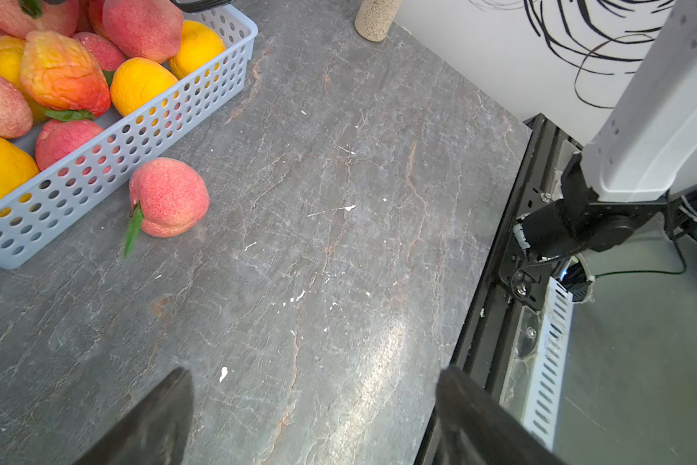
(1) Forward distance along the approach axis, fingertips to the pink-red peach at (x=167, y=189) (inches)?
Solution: 6.9 in
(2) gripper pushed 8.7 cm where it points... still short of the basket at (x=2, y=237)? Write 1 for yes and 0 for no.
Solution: 1
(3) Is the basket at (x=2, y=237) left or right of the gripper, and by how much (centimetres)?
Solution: 23.3 cm left
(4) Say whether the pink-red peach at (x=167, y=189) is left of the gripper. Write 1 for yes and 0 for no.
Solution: 1
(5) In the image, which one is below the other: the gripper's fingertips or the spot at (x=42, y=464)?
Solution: the spot at (x=42, y=464)
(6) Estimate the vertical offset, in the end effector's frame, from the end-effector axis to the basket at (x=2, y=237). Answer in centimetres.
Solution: 2.9 cm down
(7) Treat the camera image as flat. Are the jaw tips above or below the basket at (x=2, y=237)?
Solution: below
